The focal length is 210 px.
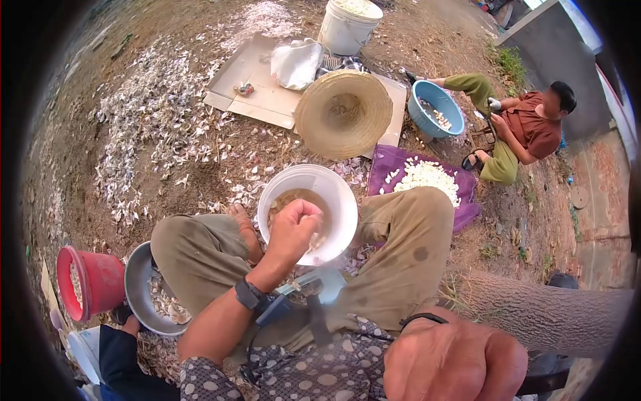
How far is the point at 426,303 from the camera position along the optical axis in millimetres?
373

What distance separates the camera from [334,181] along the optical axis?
0.597 metres

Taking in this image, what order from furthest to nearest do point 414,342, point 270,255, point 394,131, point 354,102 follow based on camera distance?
1. point 394,131
2. point 354,102
3. point 270,255
4. point 414,342

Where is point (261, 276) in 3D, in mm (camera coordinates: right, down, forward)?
(-106, 104, 283)

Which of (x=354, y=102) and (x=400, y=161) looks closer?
(x=354, y=102)

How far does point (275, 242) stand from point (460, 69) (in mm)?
2499

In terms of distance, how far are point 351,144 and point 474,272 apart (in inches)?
32.95

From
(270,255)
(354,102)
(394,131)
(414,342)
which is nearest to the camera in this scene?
(414,342)

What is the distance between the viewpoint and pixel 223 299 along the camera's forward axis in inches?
10.35

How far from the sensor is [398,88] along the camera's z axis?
104.6 cm

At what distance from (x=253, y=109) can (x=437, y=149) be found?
1.061m

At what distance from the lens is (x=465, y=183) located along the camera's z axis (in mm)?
1113

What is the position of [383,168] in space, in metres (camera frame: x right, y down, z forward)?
(0.243, -0.178, 0.945)

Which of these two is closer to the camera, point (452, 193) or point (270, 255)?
point (270, 255)

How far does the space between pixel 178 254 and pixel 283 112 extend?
2.685ft

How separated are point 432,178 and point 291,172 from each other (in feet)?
2.638

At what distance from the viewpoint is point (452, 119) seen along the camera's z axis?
102.9 centimetres

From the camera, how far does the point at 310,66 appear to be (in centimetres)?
84.5

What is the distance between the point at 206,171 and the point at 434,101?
4.436ft

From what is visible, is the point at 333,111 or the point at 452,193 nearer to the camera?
the point at 333,111

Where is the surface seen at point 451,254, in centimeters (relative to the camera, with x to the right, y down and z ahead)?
(67.1, 26.9, 100.0)

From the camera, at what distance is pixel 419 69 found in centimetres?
123.7

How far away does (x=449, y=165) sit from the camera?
1.113 meters
